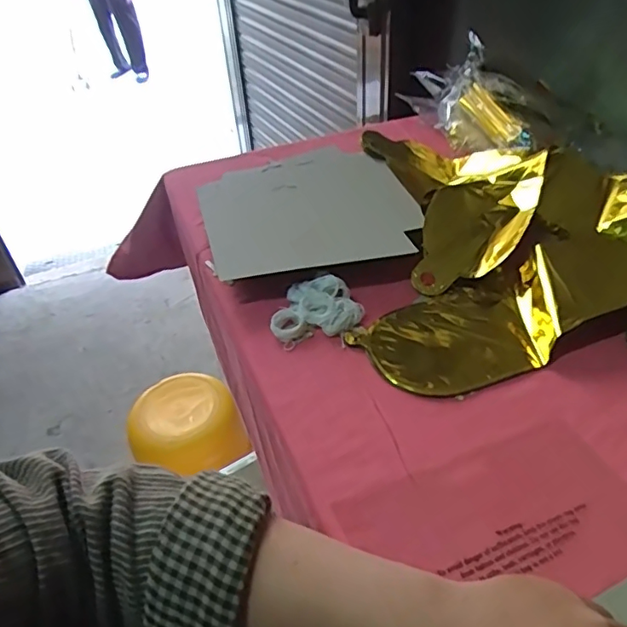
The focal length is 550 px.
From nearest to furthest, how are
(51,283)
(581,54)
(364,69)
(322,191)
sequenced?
(322,191) < (581,54) < (364,69) < (51,283)

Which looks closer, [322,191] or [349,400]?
[349,400]

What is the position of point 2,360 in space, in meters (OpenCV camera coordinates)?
(-0.904, 0.138, 1.604)

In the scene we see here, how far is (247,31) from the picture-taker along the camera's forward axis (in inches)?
57.64

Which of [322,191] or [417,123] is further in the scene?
[417,123]

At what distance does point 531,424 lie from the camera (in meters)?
0.423

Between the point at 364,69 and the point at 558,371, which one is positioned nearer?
the point at 558,371

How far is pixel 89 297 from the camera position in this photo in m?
1.810

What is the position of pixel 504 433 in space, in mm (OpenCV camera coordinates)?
(144, 90, 416)

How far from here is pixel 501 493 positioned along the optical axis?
1.228 feet

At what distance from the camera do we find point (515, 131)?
2.190 feet

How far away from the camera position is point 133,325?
1.691 meters

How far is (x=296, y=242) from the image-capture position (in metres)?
0.695

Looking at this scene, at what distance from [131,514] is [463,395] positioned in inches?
10.55

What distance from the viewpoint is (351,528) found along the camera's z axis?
13.77 inches

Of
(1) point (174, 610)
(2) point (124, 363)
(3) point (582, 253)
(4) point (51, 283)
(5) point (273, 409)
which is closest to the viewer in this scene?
(1) point (174, 610)

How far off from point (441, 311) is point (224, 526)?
31.3 centimetres

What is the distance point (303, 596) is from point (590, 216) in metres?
0.482

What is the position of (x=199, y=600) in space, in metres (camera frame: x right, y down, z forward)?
(-0.054, 0.137, 0.262)

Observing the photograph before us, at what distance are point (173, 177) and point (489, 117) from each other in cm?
39.9

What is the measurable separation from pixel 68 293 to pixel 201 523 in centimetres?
175.5

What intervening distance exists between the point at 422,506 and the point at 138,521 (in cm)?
18.3

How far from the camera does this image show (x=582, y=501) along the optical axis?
0.370 metres
